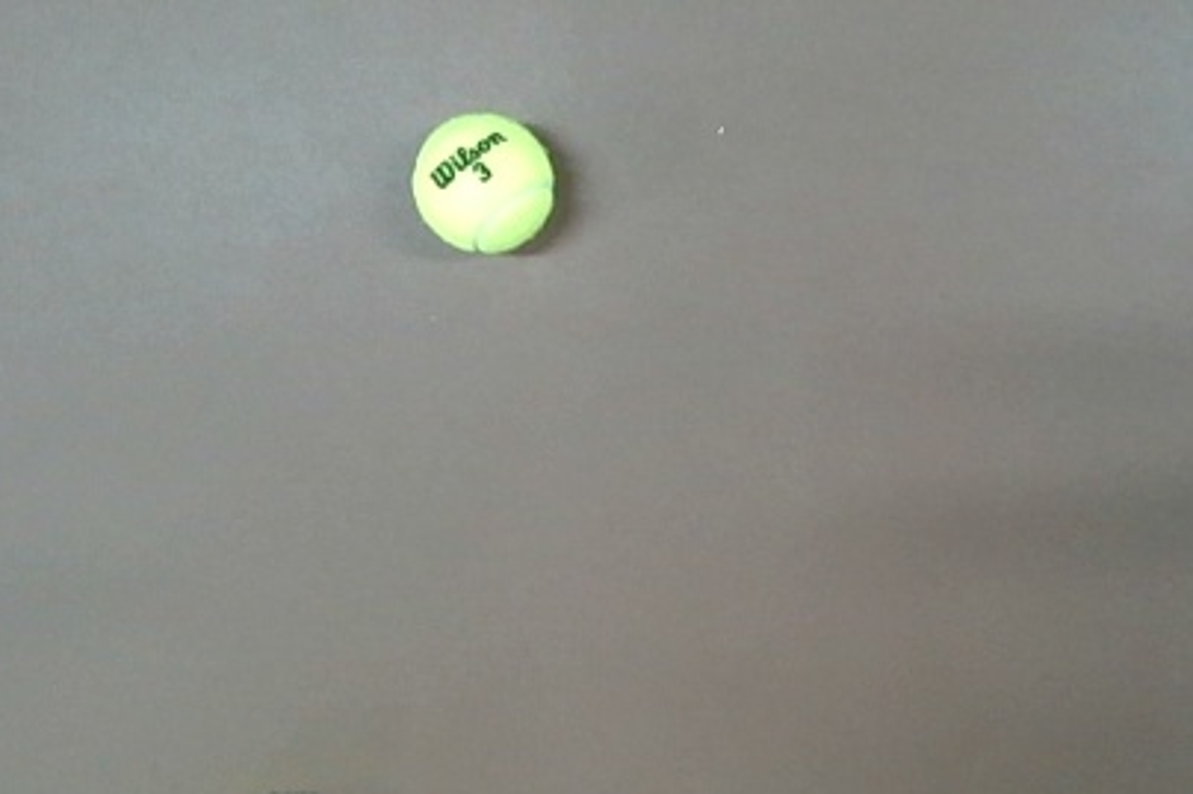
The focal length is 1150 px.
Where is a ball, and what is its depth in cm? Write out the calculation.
Location: (482, 172)
Endpoints: (414, 183), (553, 183)
Span in the image = 553 − 414 = 139 px
Real span ≈ 6.7 cm
Distance from the camera = focal length × real span / span in the image = 1150 × 6.7 / 139 = 55.4 cm
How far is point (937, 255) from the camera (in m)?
0.615
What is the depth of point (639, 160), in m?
0.606
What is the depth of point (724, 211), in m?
0.611
